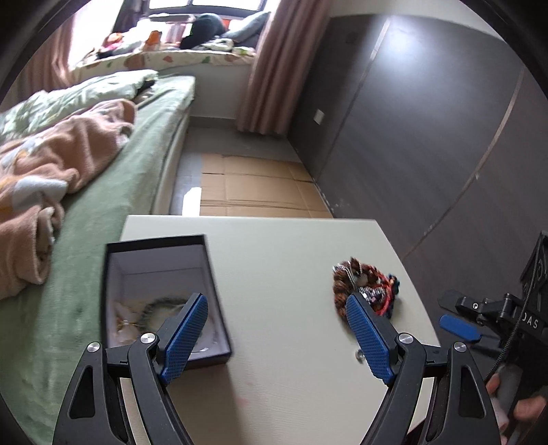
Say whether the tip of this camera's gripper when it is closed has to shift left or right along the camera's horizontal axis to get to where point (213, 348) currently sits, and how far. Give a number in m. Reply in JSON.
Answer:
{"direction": "left", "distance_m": 0.059}

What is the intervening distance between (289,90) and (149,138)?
1.275 meters

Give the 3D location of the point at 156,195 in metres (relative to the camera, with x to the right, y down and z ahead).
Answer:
(-0.335, -0.120, 0.514)

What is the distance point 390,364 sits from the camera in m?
0.061

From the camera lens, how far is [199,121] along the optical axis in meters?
1.403

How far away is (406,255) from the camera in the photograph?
0.664 m

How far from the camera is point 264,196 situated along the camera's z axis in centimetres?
107.0

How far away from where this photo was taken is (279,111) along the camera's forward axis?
1410 millimetres

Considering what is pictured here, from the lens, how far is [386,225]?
76.2 centimetres

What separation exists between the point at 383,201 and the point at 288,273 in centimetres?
68.9

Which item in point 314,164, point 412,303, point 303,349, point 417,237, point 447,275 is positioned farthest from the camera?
point 314,164

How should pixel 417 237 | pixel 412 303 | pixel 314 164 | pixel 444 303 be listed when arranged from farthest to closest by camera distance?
pixel 314 164
pixel 417 237
pixel 412 303
pixel 444 303

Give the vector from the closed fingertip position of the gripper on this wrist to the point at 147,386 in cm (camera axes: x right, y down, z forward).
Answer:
(-4.2, 1.4, -8.4)

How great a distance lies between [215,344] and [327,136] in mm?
1233

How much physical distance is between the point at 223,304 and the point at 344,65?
134.7 centimetres

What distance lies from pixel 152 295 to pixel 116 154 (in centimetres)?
32.6

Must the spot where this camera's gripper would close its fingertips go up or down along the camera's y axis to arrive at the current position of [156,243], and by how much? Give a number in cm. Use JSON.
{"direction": "up", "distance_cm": 3.0}

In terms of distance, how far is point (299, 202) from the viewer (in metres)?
1.117

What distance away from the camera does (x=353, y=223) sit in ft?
1.204

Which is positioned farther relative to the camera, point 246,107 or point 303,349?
point 246,107

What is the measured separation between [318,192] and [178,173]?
0.818 metres

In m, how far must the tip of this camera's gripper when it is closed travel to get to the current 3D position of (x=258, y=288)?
0.112

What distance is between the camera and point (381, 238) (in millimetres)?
360

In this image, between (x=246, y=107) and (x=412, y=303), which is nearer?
(x=412, y=303)

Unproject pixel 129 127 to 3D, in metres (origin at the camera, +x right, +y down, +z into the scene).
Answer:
(-0.362, -0.276, 0.376)

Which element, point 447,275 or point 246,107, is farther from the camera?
point 246,107

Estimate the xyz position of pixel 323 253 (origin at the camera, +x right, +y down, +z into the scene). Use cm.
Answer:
(7.0, 2.3, 30.1)
